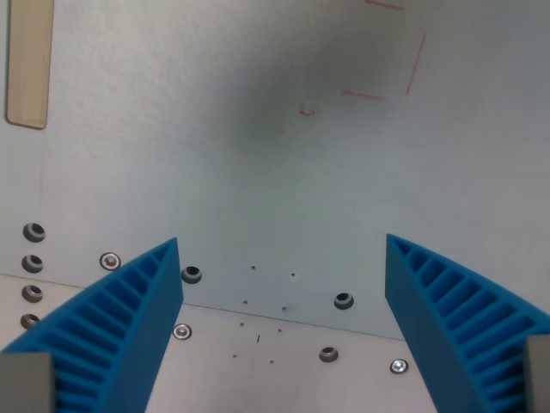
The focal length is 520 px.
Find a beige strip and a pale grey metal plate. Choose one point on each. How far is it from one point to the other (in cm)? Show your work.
Beige strip: at (28, 60), depth ≈ 41.0 cm
Pale grey metal plate: at (258, 129), depth ≈ 43.9 cm
Difference across the image ≈ 18.4 cm
Depth difference = 43.9 - 41.0 = 2.9 cm
Straight-line distance = sqrt(difference across the image^2 + depth difference^2) = sqrt(18.4^2 + 2.9^2) = 18.6 cm
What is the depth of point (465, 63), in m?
0.418
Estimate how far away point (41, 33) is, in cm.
40.1
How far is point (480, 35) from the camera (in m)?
0.408
